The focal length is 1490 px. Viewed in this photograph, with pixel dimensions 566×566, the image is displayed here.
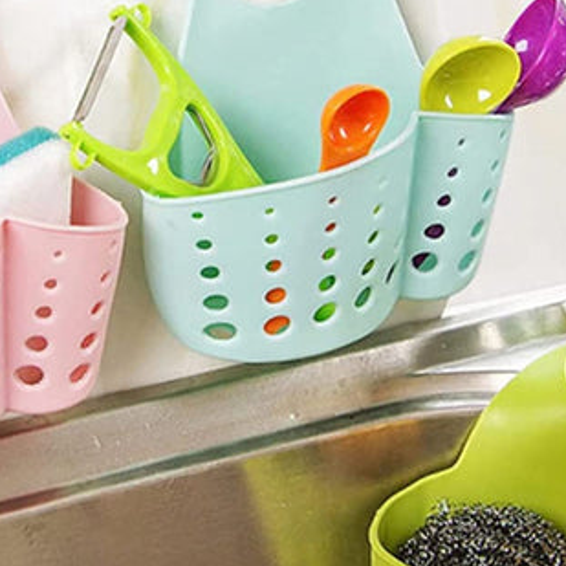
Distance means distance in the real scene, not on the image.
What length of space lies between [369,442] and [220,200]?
0.18 m

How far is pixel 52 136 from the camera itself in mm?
712

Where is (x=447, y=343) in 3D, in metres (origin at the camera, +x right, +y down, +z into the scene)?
(0.10, 0.04, 0.88)

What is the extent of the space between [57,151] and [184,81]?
9 cm

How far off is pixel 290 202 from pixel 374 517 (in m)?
0.20

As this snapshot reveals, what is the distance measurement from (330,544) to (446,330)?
15 cm

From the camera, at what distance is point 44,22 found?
2.46 feet

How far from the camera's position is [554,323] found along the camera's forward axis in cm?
91

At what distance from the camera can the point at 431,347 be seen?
2.88 feet

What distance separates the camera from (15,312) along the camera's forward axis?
2.35 ft

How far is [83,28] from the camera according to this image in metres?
0.76

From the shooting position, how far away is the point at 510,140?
0.83 m

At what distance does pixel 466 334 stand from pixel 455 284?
0.06 m

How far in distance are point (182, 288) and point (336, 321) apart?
0.29ft

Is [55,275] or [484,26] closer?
[55,275]

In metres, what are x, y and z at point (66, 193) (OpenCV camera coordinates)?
(-0.10, -0.04, 0.71)

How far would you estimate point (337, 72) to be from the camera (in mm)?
806

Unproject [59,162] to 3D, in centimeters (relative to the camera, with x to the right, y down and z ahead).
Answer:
(-11, -6, 70)

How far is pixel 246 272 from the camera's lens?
0.74 meters
